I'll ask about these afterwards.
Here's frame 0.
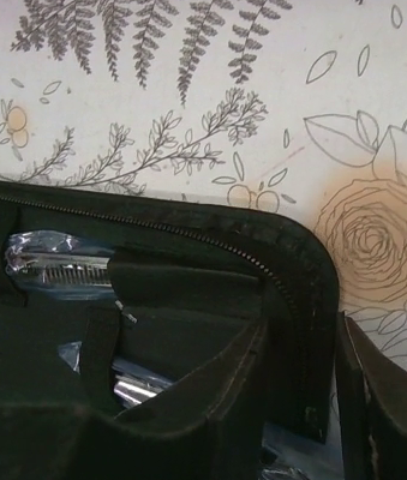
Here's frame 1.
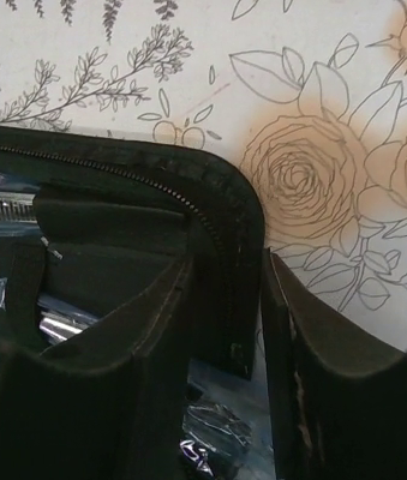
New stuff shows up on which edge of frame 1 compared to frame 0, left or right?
right
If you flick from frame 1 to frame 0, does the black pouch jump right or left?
right
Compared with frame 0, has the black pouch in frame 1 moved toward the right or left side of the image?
left
